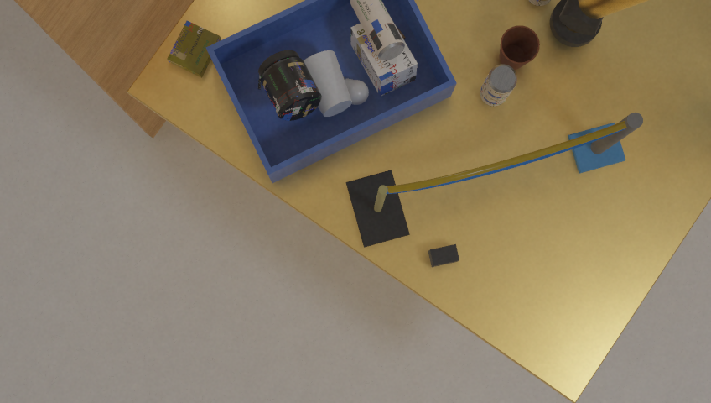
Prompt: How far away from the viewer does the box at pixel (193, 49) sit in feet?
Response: 7.3

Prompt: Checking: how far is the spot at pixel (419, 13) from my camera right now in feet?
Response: 7.0

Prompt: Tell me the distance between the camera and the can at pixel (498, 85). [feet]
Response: 6.9

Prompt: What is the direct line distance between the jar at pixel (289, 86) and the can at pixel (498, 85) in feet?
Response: 1.2

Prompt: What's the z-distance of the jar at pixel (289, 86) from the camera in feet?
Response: 6.7

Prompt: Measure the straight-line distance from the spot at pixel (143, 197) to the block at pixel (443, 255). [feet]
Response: 3.7

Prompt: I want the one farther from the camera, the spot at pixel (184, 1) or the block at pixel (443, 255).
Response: spot at pixel (184, 1)

